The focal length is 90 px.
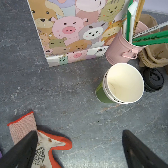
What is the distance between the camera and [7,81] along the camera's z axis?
0.930 feet

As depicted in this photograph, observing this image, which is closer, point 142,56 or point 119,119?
point 119,119

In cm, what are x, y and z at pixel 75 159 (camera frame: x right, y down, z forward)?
(-2.6, 19.9, 26.6)

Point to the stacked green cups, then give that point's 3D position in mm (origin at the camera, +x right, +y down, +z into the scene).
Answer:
[122, 82], at (110, -3, 283)

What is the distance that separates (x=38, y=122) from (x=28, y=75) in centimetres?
14.6

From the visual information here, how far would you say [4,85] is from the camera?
10.96 inches

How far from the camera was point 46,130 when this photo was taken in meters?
0.27

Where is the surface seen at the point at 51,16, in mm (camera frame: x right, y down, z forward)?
(-55, -106, 152)

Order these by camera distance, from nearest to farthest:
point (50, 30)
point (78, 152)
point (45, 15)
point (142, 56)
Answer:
point (45, 15)
point (50, 30)
point (78, 152)
point (142, 56)

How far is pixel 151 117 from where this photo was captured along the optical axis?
0.35 metres

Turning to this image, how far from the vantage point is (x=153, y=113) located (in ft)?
1.16

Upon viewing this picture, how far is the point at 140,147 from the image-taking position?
0.07 meters

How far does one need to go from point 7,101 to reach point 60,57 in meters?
0.20

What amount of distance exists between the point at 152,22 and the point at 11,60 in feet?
1.79

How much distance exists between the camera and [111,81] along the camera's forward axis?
310 mm

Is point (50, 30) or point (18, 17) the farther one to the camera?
point (18, 17)

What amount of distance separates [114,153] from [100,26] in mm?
327

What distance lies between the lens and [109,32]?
247mm
